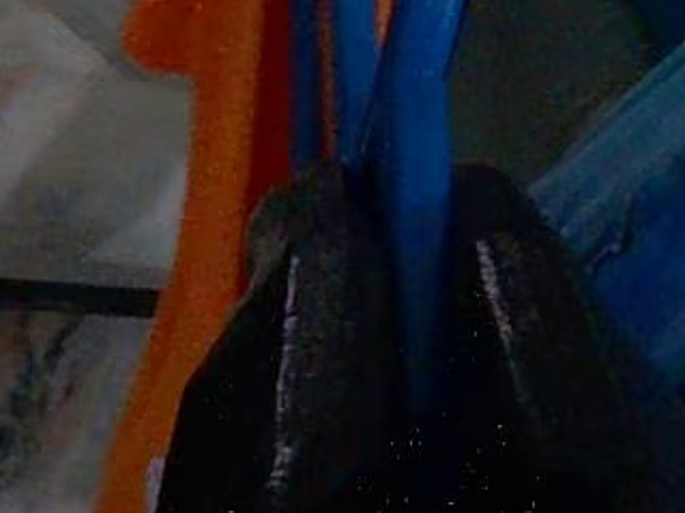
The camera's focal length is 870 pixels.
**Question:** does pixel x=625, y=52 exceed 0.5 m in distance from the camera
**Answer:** yes

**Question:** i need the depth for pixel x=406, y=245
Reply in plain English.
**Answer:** About 0.077 m.

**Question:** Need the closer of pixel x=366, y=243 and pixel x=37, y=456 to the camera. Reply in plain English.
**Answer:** Should be pixel x=366, y=243.

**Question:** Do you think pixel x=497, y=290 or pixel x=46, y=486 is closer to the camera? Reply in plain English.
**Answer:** Pixel x=497, y=290 is in front.

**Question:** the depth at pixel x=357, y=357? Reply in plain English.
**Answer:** It's about 0.065 m away.

